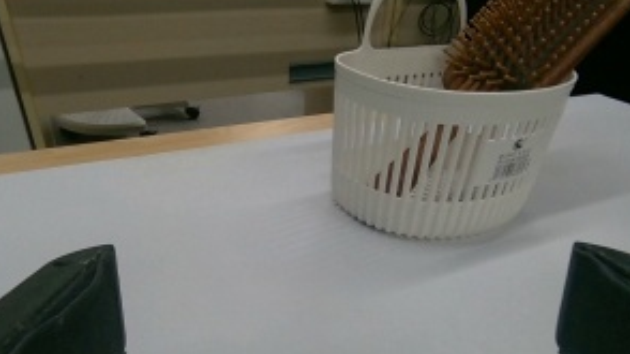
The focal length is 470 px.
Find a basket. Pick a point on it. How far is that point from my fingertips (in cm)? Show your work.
Where the fingertips would meet: at (329, 265), depth ~ 11.4 cm
Basket: at (438, 149), depth ~ 27.1 cm
Forward = object depth - fingertip depth = 27.1 - 11.4 = 15.7 cm
Right of the fingertips ~ 7.7 cm
Down from the fingertips ~ -5.7 cm
Distance = sqrt(forward**2 + right**2 + down**2) = sqrt(15.7**2 + 7.7**2 + (-5.7)**2) = 18.4 cm
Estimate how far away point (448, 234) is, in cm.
30.6
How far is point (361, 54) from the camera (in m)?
0.323
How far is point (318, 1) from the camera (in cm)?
145.1
